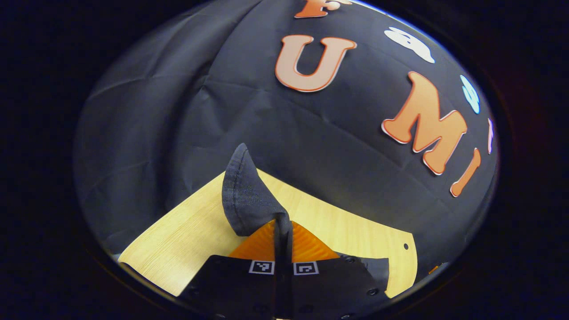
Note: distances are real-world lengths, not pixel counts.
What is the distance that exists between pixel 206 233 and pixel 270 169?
0.39m

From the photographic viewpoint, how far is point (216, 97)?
52.2 cm

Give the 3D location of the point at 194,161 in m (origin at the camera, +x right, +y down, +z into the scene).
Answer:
(-0.436, -0.012, 0.598)

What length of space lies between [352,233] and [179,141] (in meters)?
0.82

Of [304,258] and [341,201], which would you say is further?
[341,201]

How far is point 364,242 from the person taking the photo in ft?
1.25

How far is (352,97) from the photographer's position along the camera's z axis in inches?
14.77

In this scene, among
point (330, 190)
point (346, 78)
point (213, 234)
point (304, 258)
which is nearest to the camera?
point (304, 258)

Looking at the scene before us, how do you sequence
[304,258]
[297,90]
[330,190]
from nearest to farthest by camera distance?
[304,258] < [297,90] < [330,190]

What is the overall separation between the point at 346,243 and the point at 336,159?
335 mm

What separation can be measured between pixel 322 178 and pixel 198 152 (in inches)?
22.67

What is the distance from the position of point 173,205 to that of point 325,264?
0.86 m

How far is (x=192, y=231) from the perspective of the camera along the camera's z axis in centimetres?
25.6

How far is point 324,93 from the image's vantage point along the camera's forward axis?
1.336 feet

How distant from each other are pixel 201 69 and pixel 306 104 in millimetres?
503

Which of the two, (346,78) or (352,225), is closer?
(346,78)

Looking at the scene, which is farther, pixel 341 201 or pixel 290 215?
pixel 341 201

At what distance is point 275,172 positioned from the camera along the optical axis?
0.59 meters

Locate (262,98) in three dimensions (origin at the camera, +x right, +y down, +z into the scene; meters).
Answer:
(-0.082, -0.283, 0.496)

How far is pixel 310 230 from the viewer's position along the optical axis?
0.38 metres

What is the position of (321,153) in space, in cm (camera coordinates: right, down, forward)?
(13.4, -4.1, 48.9)

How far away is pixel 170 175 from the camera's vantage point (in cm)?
52.2

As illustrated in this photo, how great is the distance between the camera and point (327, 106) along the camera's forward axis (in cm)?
42.2
